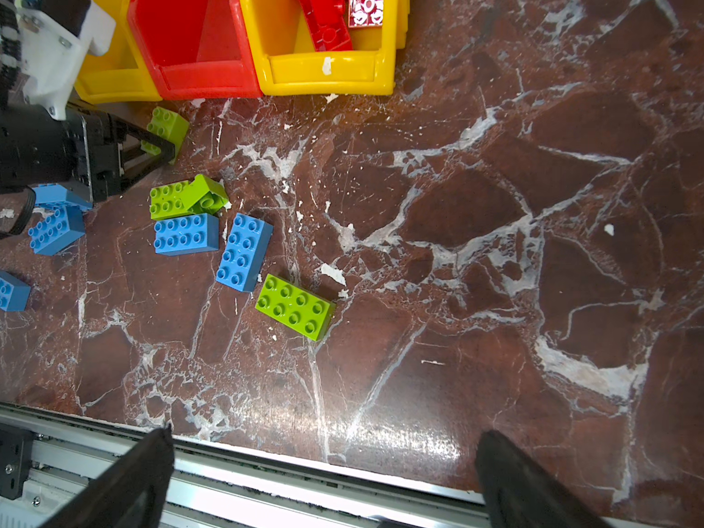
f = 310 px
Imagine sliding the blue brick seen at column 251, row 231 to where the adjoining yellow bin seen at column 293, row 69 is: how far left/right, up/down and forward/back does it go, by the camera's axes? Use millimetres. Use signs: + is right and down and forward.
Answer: 41, -127, -20
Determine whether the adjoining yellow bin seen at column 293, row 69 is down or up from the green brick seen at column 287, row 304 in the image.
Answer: up
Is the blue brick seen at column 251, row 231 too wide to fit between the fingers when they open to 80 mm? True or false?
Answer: false
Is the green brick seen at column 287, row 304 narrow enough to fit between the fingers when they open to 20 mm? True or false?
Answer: false
